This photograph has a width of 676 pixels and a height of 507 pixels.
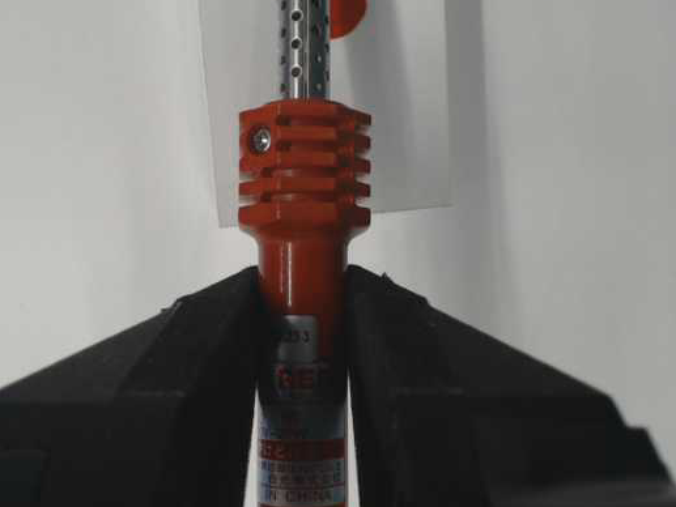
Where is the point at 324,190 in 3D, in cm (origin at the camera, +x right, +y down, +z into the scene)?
(-0.2, -1.1, 14.7)

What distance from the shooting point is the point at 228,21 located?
0.18 meters

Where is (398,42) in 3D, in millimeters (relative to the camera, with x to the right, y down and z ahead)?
(14, -48, 193)

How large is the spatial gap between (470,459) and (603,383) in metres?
0.17

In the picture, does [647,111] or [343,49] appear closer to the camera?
[343,49]

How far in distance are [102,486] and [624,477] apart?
0.04 meters

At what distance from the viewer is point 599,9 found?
0.21m

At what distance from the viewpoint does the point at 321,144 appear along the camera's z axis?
0.15m

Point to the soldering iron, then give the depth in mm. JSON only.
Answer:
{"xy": [302, 187], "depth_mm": 147}

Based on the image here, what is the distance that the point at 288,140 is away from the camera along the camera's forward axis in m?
0.15

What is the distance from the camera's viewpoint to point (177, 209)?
20.9 centimetres

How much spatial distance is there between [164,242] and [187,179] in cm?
1.7

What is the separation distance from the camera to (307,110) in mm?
148

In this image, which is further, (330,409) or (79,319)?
(79,319)

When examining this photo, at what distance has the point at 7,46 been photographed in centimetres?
19.8

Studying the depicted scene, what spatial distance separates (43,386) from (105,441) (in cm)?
1.4

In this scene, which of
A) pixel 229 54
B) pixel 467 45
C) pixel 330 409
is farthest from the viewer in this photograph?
pixel 467 45

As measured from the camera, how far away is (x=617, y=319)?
230 mm
